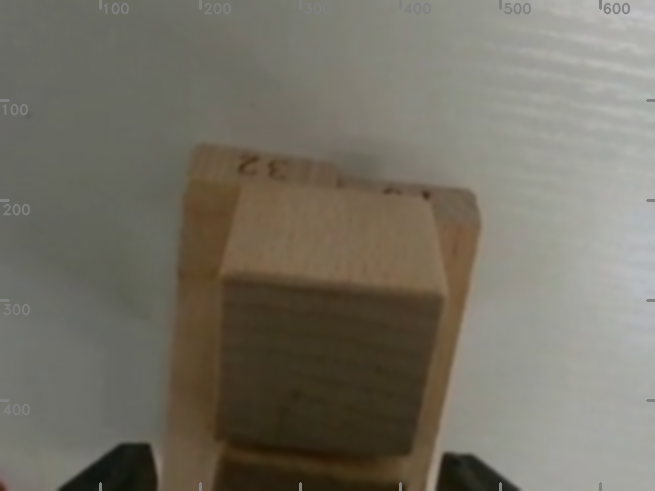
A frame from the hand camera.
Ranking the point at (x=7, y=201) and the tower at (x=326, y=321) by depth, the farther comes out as the point at (x=7, y=201).
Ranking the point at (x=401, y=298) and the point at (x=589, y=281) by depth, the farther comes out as the point at (x=589, y=281).
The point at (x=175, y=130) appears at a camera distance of 5.8in.
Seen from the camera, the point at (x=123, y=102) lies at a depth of 5.7in.
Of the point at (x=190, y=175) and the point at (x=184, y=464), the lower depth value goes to the point at (x=190, y=175).
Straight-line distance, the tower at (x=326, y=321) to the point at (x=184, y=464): 2.8in.
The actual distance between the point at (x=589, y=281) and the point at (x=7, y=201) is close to 4.3in.
